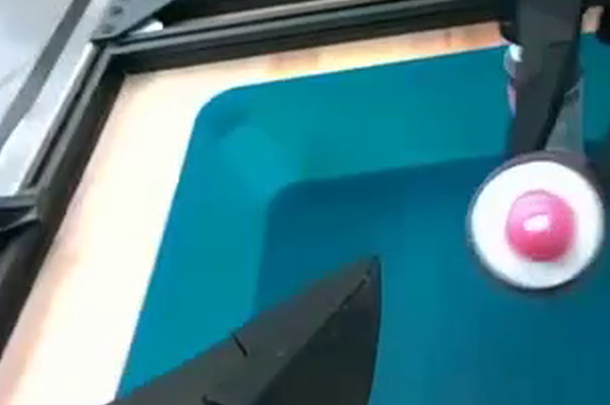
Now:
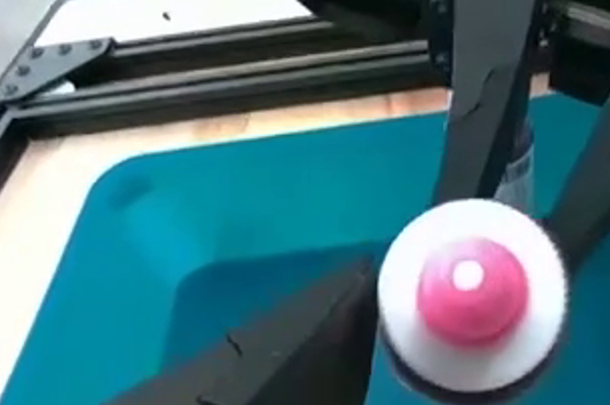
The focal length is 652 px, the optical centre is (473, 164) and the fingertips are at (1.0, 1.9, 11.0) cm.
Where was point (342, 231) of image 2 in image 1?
[412, 155]
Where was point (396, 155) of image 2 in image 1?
[459, 87]
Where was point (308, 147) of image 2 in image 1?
[380, 80]
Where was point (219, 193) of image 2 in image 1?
[305, 121]
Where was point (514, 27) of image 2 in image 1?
[568, 9]
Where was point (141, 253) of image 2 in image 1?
[239, 174]
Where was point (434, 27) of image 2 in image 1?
[501, 0]
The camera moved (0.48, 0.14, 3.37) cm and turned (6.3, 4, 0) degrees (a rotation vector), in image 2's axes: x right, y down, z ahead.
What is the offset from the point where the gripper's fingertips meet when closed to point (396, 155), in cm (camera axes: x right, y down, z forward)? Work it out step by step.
Same point in image 1: (459, 87)
Lens distortion: small
Without the rotation = (459, 87) rotated by (-6.3, -4, 0) degrees = (414, 159)
Parallax in x = 414 - 396 = 18 px
Pixels from centre = 414 - 473 = -59 px
Depth = (focal length * move right - pixels from centre * move ahead) / parallax = (652 * 0.48 - (-59) * 3.37) / 18 = (312.96 - (-198.83)) / 18 = 511.79 / 18 = 28.4 cm
Right of the camera = (x - centre x) * depth / focal length = (396 - 473) * 28.4 / 652 = -3.4 cm
Down from the camera = (y - centre y) * depth / focal length = (155 - 164) * 28.4 / 652 = -0.4 cm
From the fingertips = (right, down, depth) - fingertips = (-3.4, -0.4, 28.4) - (1.0, 1.9, 11.0) = (-4.4, -2.3, 17.4) cm
Between the fingers? no
